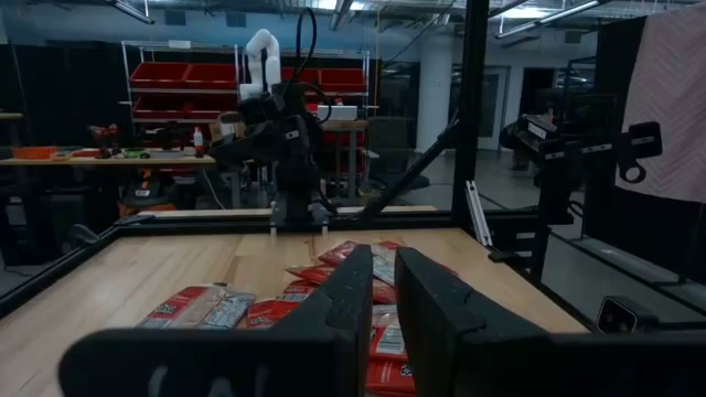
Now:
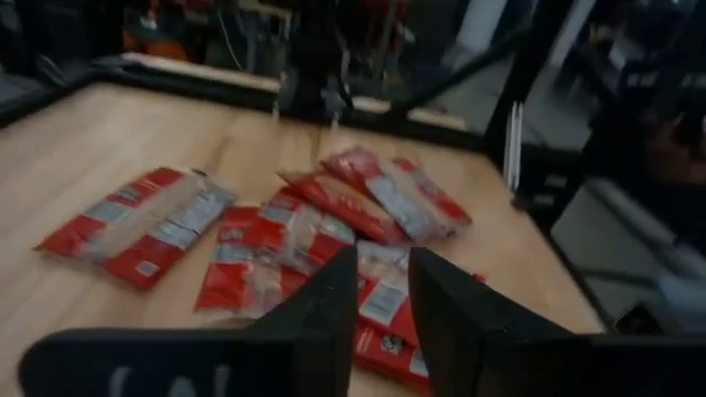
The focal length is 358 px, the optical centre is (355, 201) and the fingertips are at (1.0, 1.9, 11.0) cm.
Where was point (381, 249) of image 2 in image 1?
[384, 306]
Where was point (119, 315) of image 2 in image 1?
out of view
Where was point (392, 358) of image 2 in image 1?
[410, 381]
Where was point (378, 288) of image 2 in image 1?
[387, 331]
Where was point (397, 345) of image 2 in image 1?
[411, 368]
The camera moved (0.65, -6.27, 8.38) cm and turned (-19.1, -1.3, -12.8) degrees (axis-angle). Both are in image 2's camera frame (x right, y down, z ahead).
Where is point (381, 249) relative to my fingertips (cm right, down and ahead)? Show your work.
Same point in image 1: (384, 306)
Lens distortion: small
Without the rotation = (384, 306) rotated by (19.1, 1.3, 12.8) degrees = (381, 189)
Parallax in y = 189 - 249 = -60 px
Pixels from centre = 189 - 201 = -12 px
Depth = (focal length * move down - pixels from centre * move ahead) / parallax = (358 * (-6.27) - (-12) * 8.38) / (-60) = (-2244.66 - (-100.56)) / (-60) = -2144.1 / (-60) = 35.7 cm
Right of the camera = (x - centre x) * depth / focal length = (381 - 355) * 35.7 / 358 = 2.6 cm
Down from the camera = (y - centre y) * depth / focal length = (249 - 201) * 35.7 / 358 = 4.8 cm
From the fingertips = (right, down, depth) - fingertips = (2.6, 4.8, 35.7) - (1.0, 1.9, 11.0) = (1.6, 2.9, 24.7) cm
Between the fingers? no
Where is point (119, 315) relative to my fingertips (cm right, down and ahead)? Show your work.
Same point in image 1: out of view, so can't triangulate
Depth ~ 27.5 cm
Right of the camera ~ -18.3 cm
Down from the camera ~ 8.9 cm
From the fingertips = (right, down, depth) - fingertips = (-18.3, 8.9, 27.5) - (1.0, 1.9, 11.0) = (-19.3, 7.0, 16.5) cm
Between the fingers? no
